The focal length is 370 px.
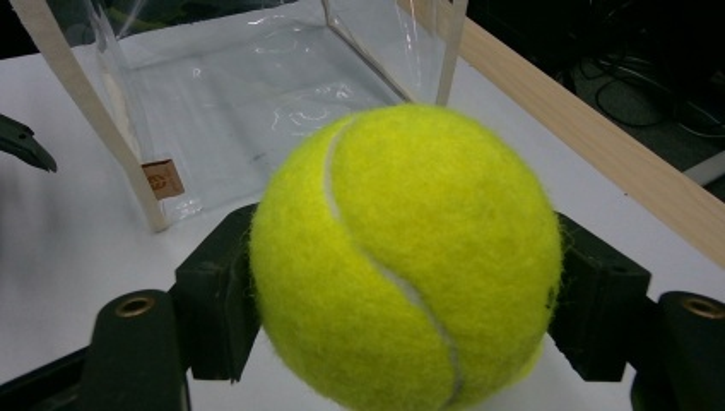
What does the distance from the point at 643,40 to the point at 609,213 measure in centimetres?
180.4

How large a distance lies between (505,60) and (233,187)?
1.164 ft

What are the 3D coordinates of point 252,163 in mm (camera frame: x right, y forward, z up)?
(-88, 302, 35)

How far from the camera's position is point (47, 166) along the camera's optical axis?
203 millimetres

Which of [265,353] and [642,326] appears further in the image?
[265,353]

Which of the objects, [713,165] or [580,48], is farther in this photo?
[580,48]

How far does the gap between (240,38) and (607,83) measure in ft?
5.26

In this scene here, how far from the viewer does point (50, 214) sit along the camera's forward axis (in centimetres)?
26.3

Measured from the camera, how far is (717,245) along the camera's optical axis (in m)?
0.30

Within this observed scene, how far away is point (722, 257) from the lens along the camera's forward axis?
294mm

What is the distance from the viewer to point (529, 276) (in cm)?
6.3

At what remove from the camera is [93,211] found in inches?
10.48

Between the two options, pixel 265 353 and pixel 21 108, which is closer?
pixel 265 353

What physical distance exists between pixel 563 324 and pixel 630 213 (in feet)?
0.88

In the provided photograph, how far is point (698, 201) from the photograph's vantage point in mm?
328

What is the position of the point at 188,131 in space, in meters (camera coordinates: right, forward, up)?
(-0.149, 0.320, 0.065)

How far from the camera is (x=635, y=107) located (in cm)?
140.9

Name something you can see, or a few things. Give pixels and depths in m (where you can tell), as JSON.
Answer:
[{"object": "ball", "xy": [402, 257], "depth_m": 0.058}, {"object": "clear bag", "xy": [257, 84]}]
